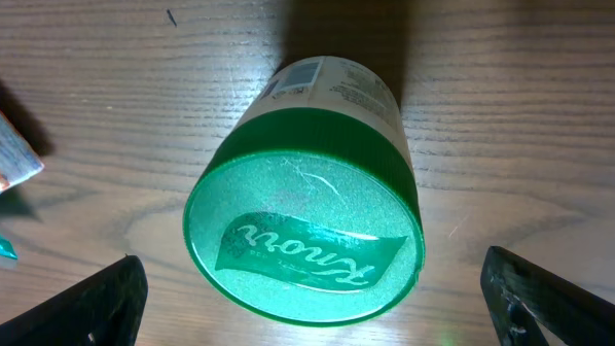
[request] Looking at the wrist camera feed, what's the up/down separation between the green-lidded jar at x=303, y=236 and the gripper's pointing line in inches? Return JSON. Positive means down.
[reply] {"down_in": -0.6}
